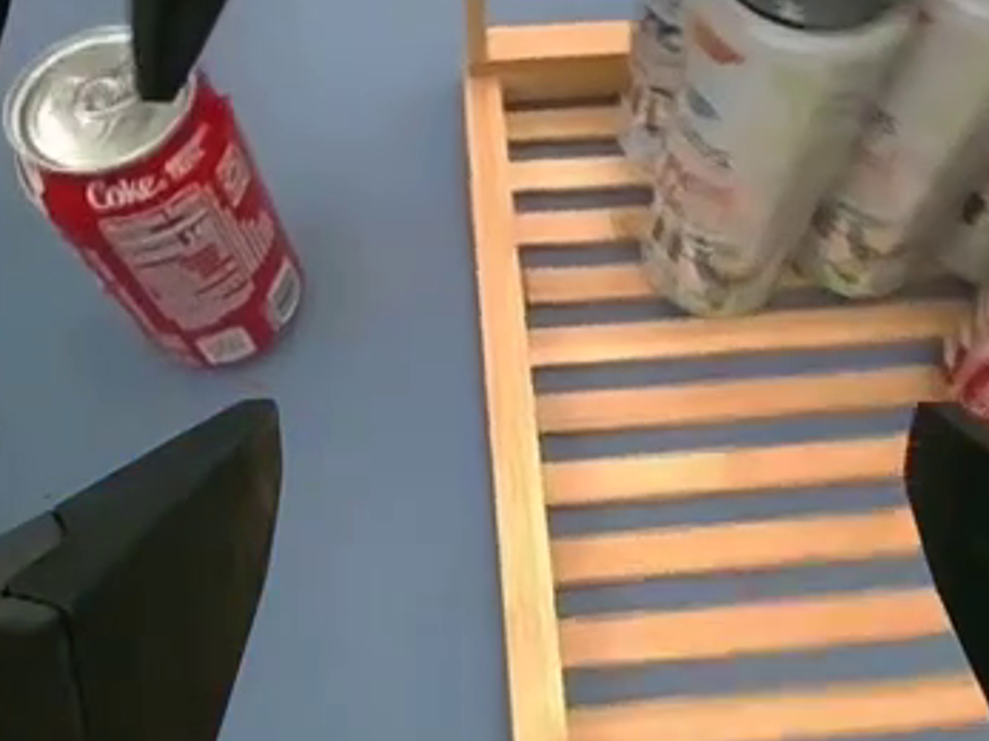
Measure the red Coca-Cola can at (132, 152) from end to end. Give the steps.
Physical size: about 12.5 cm
Edge pixels: (49, 51), (281, 333)
Apparent size = sqrt((281 - 49)^2 + (333 - 51)^2) = 365 px
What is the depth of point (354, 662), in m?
0.298
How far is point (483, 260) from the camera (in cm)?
35.8
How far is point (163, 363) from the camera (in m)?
0.352
